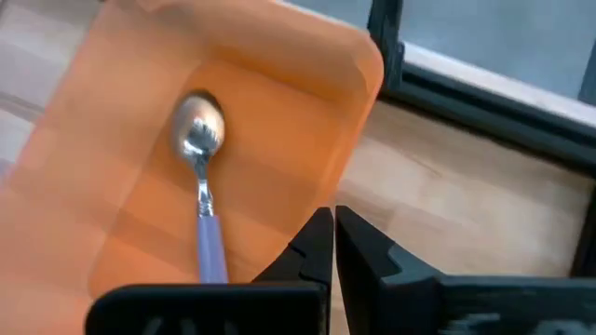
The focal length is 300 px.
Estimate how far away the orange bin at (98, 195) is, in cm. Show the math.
Physical span ≈ 21.4 cm
Opposite edges: (16, 167), (344, 167)
Span in pixels = 344 − 16 = 328 px
Distance from the camera = focal length × physical span ÷ span in pixels = 300 × 21.4 ÷ 328 = 19.6 cm
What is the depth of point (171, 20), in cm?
20.2
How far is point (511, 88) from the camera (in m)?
0.188
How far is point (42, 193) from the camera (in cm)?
19.2
